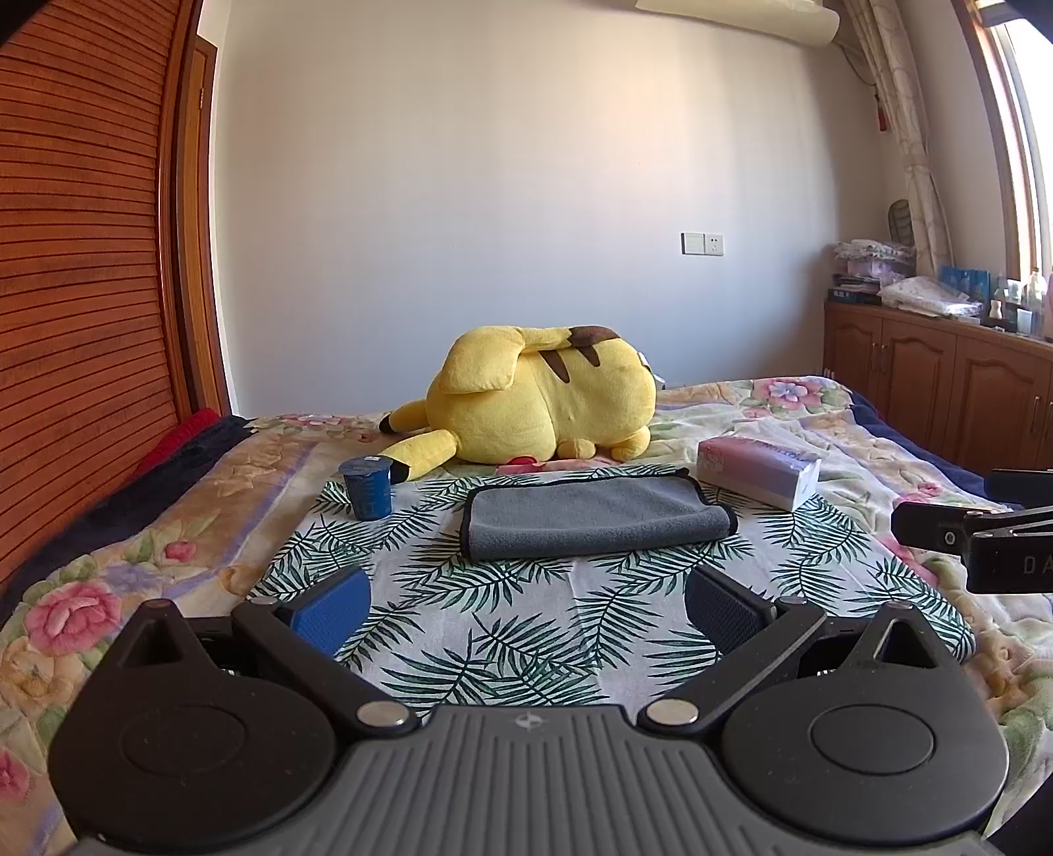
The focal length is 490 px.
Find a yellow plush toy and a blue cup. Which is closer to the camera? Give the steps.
Yellow plush toy: pixel (510, 394), depth ~ 76.6 cm
Blue cup: pixel (367, 477), depth ~ 56.4 cm
Depths: 56.4 < 76.6
Closer: blue cup
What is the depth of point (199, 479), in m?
0.66
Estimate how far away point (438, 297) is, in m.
1.72
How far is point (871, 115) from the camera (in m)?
1.43
